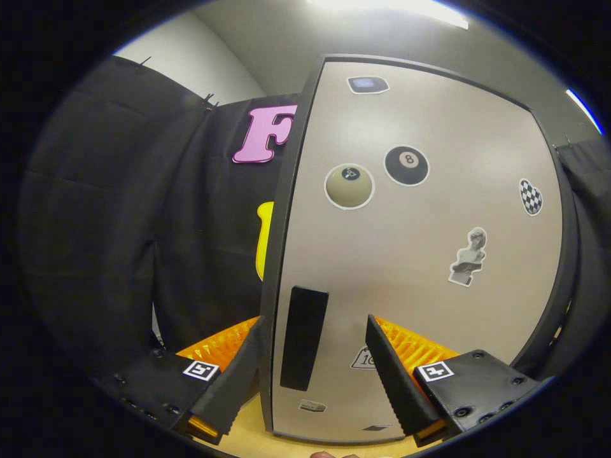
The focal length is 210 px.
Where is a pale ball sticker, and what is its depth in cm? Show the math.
Location: (349, 186)
Endpoints: (325, 187), (373, 187)
Apparent size = 373 - 325 = 48 px
Physical size: about 4.3 cm
Depth = focal length * physical size / apparent size = 210 * 4.3 / 48 = 18.8 cm
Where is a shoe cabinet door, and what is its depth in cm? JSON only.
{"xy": [419, 254], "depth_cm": 16.7}
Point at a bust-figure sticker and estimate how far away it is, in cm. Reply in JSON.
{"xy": [469, 256], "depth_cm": 15.8}
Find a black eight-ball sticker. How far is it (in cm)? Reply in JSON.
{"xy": [407, 165], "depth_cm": 17.2}
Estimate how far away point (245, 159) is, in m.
0.712
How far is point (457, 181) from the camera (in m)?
0.163
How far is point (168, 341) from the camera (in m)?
0.648
